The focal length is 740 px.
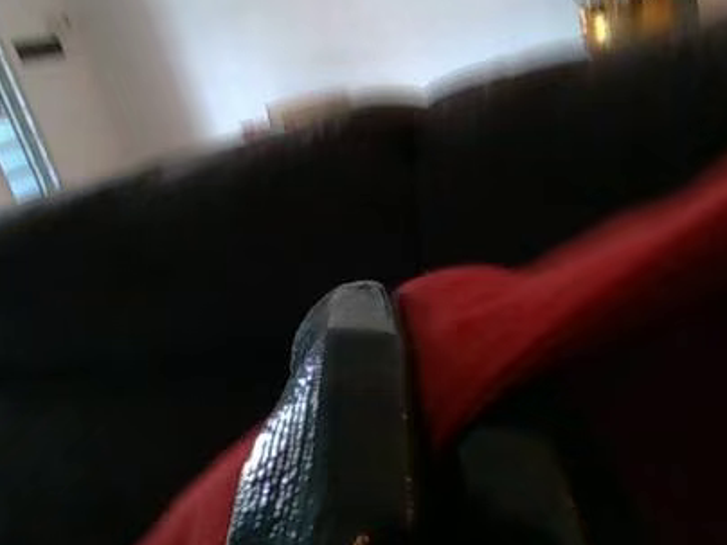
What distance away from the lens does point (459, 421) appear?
0.203 ft

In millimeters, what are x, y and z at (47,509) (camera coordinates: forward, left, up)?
(786, 344, -258)

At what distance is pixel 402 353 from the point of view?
0.216 feet

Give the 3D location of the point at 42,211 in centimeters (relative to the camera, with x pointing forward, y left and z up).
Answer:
(77.0, 34.5, 6.6)

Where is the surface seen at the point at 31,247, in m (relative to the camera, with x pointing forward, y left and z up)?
(0.764, 0.353, 0.027)

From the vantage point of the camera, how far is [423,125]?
60.3 cm

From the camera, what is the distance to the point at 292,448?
0.060m

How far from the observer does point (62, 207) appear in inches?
29.99

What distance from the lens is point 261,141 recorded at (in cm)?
69.2

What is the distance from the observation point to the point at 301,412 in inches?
2.44

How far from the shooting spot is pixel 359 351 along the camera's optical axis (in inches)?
2.56

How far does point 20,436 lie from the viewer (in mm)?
799
